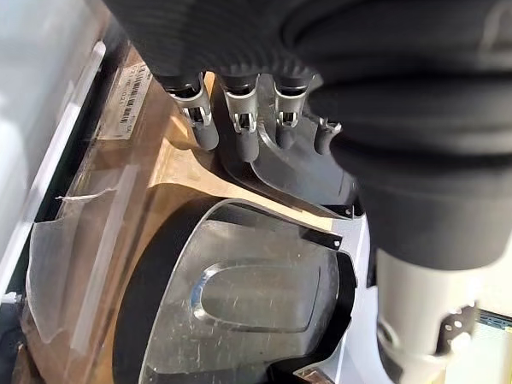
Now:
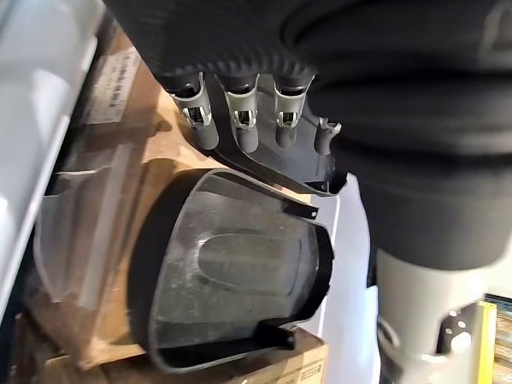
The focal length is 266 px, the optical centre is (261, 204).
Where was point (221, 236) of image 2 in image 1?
[231, 269]
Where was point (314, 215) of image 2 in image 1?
[337, 244]
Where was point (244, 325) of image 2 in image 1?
[254, 370]
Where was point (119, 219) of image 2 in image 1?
[118, 251]
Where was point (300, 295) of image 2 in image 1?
[317, 329]
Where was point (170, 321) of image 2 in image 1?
[167, 373]
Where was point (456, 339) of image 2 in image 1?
on the gripper
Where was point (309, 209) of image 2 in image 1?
[332, 237]
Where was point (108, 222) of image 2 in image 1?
[107, 253]
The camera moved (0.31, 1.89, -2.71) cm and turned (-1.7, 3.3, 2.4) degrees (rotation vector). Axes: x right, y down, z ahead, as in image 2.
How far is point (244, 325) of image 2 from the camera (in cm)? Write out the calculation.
In image 1: (254, 370)
Lens distortion: small
With the camera's turn undone = (254, 370) rotated by (1.7, -3.3, -2.4) degrees = (246, 360)
Disparity in y = 360 - 325 = 35 px
Pixels from centre = 360 - 204 = 156 px
Depth = (focal length × move down - pixels from centre × move ahead) / disparity = (266 × 1.89 - 156 × (-2.71)) / 35 = (502.74 - (-422.76)) / 35 = 925.5 / 35 = 26.4 cm
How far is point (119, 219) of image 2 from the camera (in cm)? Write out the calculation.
In image 1: (118, 251)
Lens distortion: small
With the camera's turn undone = (118, 251) rotated by (1.7, -3.3, -2.4) degrees = (100, 251)
Disparity in y = 251 - 219 = 32 px
Pixels from centre = 251 - 204 = 47 px
Depth = (focal length × move down - pixels from centre × move ahead) / disparity = (266 × 1.89 - 47 × (-2.71)) / 32 = (502.74 - (-127.37)) / 32 = 630.11 / 32 = 19.7 cm
